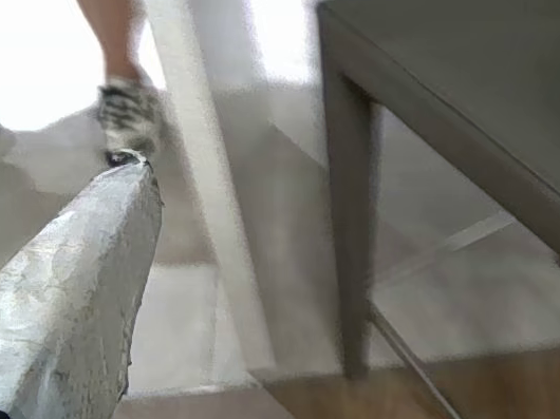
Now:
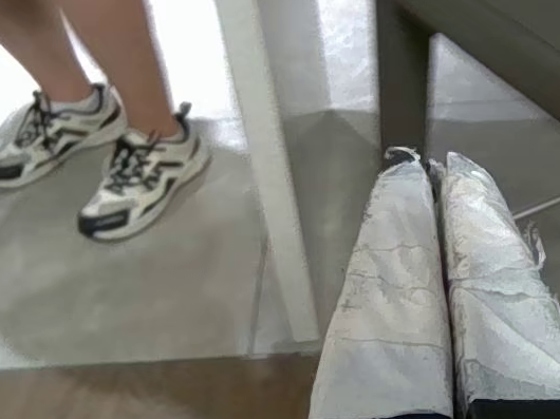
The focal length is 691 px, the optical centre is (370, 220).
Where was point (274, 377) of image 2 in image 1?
[232, 408]
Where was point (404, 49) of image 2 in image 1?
[350, 113]
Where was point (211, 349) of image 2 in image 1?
[168, 384]
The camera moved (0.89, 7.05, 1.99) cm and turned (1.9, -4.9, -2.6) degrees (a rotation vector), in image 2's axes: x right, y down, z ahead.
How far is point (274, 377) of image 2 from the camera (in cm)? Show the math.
In image 1: (232, 408)
Lens distortion: small
Corrected for the turn = (232, 408) rotated by (-1.9, 4.9, 2.6) degrees = (283, 425)
Disparity in y = 425 - 377 = 48 px
Pixels from centre = 425 - 220 = 205 px
Depth = (focal length · move down - pixels from centre · move ahead) / disparity = (691 · 7.05 - 205 · 1.99) / 48 = (4871.55 - 407.95) / 48 = 4463.6 / 48 = 93.0 cm
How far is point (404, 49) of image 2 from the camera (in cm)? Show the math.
In image 1: (350, 113)
Lens distortion: small
Corrected for the turn = (350, 113) rotated by (-1.9, 4.9, 2.6) degrees = (413, 137)
Disparity in y = 137 - 49 = 88 px
Pixels from centre = 137 - 220 = -83 px
Depth = (focal length · move down - pixels from centre · move ahead) / disparity = (691 · 7.05 - (-83) · 1.99) / 88 = (4871.55 - (-165.17)) / 88 = 5036.72 / 88 = 57.2 cm
